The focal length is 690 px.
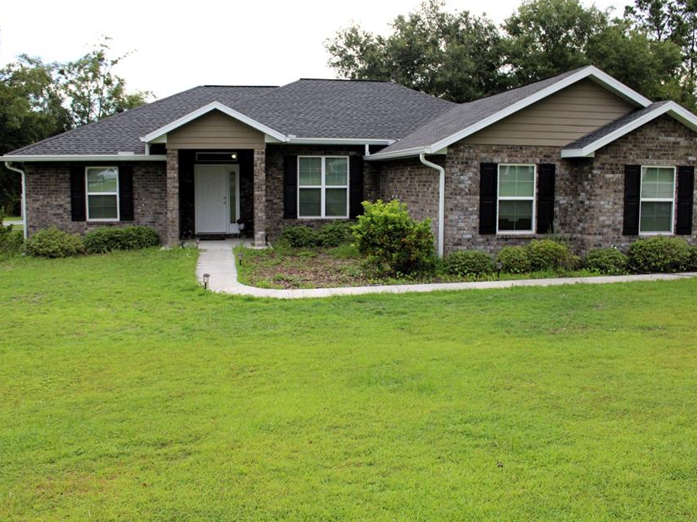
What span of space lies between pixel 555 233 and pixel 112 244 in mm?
11022

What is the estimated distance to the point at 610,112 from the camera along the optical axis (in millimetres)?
15621

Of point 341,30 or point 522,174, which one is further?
point 341,30

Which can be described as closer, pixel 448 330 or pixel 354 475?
pixel 354 475

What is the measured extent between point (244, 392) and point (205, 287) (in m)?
5.72

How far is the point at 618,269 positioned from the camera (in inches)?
573

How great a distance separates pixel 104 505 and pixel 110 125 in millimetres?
17608

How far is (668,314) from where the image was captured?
10.3 meters

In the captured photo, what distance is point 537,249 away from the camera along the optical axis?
14461 mm

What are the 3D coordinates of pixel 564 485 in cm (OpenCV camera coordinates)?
(143, 149, 464)

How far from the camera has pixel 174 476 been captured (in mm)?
4745

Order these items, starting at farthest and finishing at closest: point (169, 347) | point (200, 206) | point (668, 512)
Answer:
point (200, 206), point (169, 347), point (668, 512)

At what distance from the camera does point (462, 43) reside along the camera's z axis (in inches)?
1516

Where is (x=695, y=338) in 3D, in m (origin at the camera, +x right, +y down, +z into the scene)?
(4.37, 0.97, 8.80)

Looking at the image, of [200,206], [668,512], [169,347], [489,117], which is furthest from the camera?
[200,206]

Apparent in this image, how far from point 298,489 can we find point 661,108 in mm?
13069

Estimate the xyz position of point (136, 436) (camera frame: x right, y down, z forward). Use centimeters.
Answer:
(-168, 139, 547)

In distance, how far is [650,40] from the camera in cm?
3958

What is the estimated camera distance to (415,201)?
16504mm

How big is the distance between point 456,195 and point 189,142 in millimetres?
6963

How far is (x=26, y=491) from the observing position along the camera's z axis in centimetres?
453

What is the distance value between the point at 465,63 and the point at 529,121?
22.3 meters

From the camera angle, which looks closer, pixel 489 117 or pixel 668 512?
pixel 668 512
